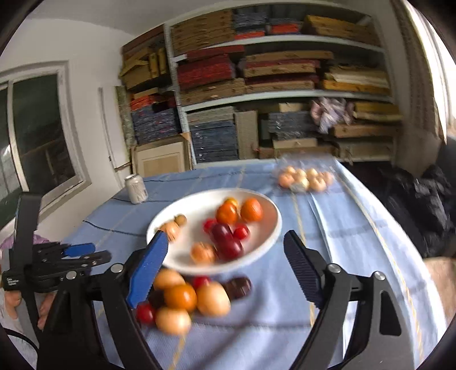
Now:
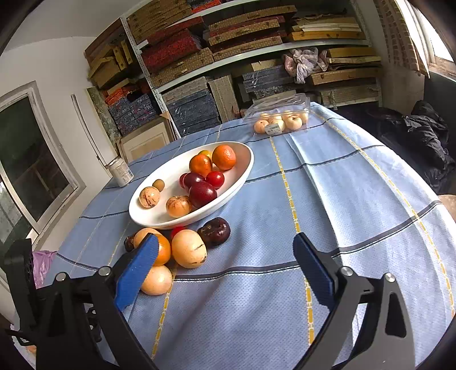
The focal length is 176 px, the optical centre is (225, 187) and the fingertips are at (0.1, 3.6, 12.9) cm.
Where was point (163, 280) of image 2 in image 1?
[183, 324]
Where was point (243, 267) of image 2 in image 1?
[260, 322]
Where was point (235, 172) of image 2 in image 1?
[261, 230]
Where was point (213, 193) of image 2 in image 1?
[240, 251]
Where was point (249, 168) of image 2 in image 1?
[276, 231]
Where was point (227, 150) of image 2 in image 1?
[255, 206]
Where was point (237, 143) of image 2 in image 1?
[264, 198]
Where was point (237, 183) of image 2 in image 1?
[263, 245]
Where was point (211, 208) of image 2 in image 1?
[236, 264]
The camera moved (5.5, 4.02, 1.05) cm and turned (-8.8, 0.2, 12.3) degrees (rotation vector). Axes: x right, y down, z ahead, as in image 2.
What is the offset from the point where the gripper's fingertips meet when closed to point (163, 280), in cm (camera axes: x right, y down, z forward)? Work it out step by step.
Match in image 1: (183, 324)
Lens distortion: too large to triangulate
Depth by eye ≈ 17.1 cm
Right of the camera ≈ -7.1 cm
Down from the camera ≈ 10.7 cm
From the fingertips = (right, down, depth) - fingertips = (-7.1, 10.7, 17.1) - (0.1, 3.6, 12.9) = (-7.2, 7.1, 4.2) cm
Between the fingers? no
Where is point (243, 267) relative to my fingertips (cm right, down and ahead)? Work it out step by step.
Match in image 1: (260, 322)
Lens distortion: too large to triangulate
Depth by eye ≈ 17.2 cm
Right of the camera ≈ 2.0 cm
Down from the camera ≈ 8.5 cm
From the fingertips = (right, down, depth) - fingertips = (2.0, 8.5, 17.2) - (0.1, 3.6, 12.9) = (1.9, 4.9, 4.3) cm
Between the fingers? no
